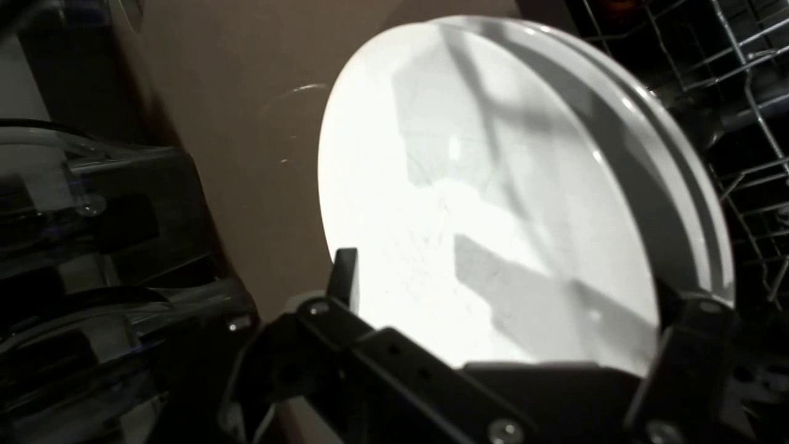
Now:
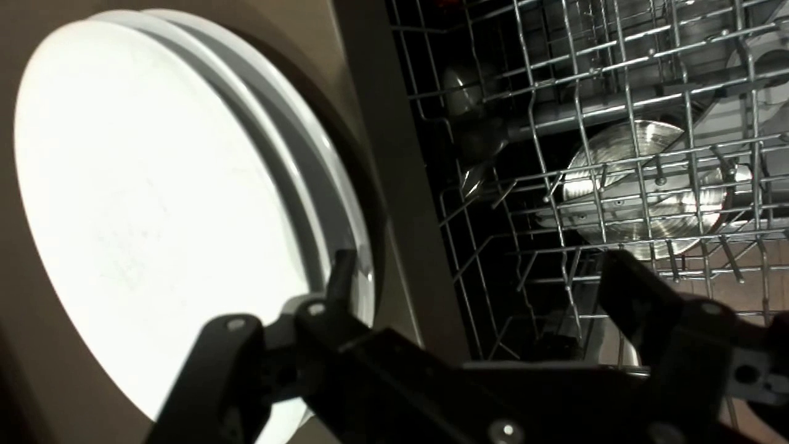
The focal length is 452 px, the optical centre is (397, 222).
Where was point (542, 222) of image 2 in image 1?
[786, 221]
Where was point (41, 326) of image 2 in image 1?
hidden
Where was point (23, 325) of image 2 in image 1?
hidden
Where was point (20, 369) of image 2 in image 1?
hidden
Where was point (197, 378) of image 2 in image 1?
on the gripper
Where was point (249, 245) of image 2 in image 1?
[468, 232]
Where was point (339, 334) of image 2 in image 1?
on the gripper
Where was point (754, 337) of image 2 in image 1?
on the gripper
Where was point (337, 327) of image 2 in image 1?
on the gripper
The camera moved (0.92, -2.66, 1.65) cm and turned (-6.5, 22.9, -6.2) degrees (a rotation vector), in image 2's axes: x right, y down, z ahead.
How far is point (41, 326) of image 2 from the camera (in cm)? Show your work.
Match in image 1: hidden, so can't triangulate
Estimated depth ≈ 40.1 cm
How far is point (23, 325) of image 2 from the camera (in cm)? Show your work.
Match in image 1: hidden, so can't triangulate
Estimated depth ≈ 42.0 cm
